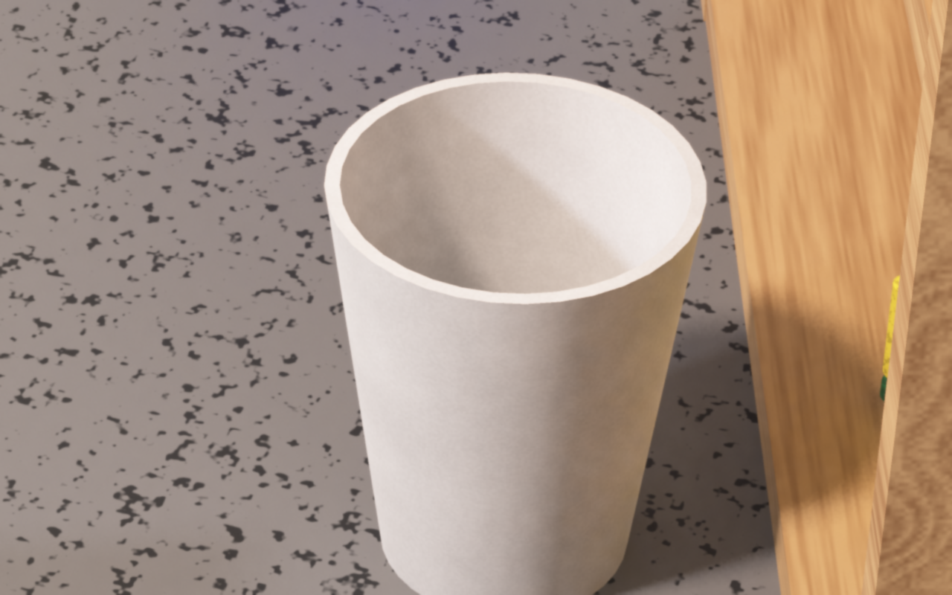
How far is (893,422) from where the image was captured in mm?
599

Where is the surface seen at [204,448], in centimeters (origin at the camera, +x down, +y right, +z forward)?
(3.3, -6.0, 79.7)

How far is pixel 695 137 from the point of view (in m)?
0.89

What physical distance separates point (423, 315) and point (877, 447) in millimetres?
133

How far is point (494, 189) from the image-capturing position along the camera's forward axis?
75.9 centimetres

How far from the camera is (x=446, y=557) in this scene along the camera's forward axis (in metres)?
0.75

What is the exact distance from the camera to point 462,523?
0.74 metres

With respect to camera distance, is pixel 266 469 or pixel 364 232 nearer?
pixel 364 232

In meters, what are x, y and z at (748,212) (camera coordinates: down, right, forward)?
(-0.020, 0.064, 0.847)

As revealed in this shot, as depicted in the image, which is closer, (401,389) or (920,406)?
(920,406)

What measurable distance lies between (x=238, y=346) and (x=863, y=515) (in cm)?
15.3

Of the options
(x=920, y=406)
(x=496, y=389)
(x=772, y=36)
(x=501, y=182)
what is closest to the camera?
(x=920, y=406)

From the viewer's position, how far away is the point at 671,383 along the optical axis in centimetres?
81.7

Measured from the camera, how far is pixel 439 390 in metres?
0.71

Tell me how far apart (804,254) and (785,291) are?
0.01m

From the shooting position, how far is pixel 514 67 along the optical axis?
0.91 metres

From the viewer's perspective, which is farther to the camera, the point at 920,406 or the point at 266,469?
the point at 266,469

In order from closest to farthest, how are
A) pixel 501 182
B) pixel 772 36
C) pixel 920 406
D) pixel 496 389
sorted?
pixel 920 406
pixel 496 389
pixel 501 182
pixel 772 36

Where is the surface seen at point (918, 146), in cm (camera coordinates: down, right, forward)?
(-2.4, 7.0, 57.2)

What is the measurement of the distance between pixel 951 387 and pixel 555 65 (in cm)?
33.5

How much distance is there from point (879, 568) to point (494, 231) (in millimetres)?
172

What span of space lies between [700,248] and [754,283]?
0.03m

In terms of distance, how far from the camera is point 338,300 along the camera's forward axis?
838 millimetres
